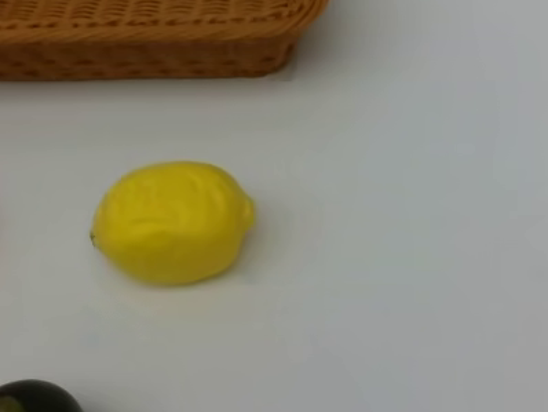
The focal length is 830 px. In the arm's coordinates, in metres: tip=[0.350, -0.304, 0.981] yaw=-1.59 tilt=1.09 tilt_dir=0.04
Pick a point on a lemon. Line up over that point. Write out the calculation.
Lemon: at (174, 222)
Spot straight below the gripper: below the image
Error right in the image ≈ -0.069 m
Error up in the image ≈ 0.190 m
Image right, in the arm's axes = (cos(yaw), sin(yaw)) = (cos(-1.59), sin(-1.59)) = (-0.019, -1.000)
Image up, in the arm's axes = (-sin(yaw), cos(yaw)) = (1.000, -0.019)
Move = error right × image right + error up × image up = -0.069 × (-0.019, -1.000) + 0.190 × (1.000, -0.019) = (0.191, 0.065) m
Goal = tip + move = (0.350, -0.304) + (0.191, 0.065) = (0.541, -0.239) m
Length of the move = √(0.191² + 0.065²) = 0.202 m
Lined up to begin with (within 0.02 m)? 0.202 ≥ 0.02, so no
